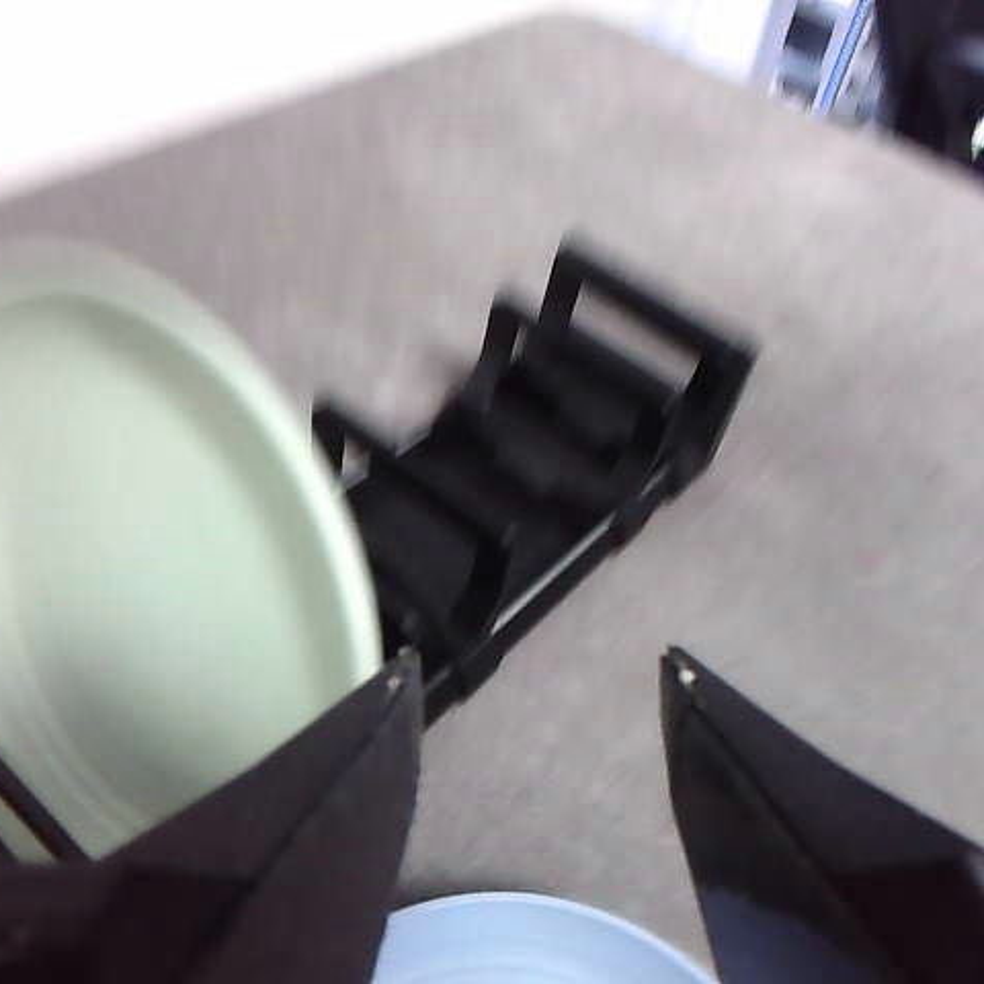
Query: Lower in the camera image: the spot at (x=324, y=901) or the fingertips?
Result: The spot at (x=324, y=901)
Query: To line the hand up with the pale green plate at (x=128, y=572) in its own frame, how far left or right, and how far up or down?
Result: 0.128m to the left / 0.052m down
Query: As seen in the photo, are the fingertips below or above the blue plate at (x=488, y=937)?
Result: Above
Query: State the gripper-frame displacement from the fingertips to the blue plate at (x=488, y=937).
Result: 0.018m to the left / 0.179m down / 0.128m forward
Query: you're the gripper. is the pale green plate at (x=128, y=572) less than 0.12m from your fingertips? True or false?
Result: False
